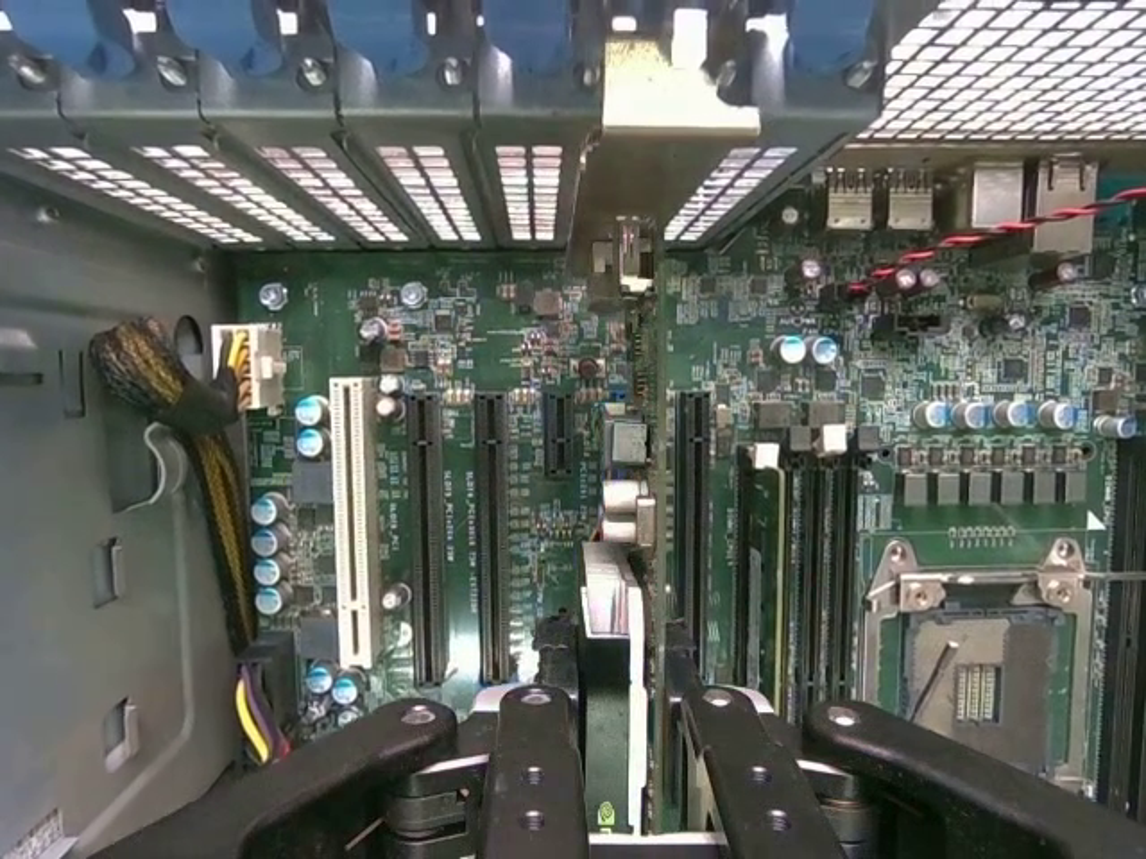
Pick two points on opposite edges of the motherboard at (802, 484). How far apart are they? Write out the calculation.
Real span ≈ 27.6 cm
Opposite edges: (247, 453), (1113, 502)
Span in the image = √((1113 − 247)² + (502 − 453)²) = 867 px
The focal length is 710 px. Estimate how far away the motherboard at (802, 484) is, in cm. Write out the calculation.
Distance from the camera = focal length × real span / span in the image = 710 × 27.6 / 867 = 22.6 cm
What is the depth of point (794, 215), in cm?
20.5
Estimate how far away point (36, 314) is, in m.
0.14
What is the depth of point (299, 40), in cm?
9.9
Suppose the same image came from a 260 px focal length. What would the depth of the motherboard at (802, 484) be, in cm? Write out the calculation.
Distance from the camera = focal length × real span / span in the image = 260 × 27.6 / 867 = 8.3 cm
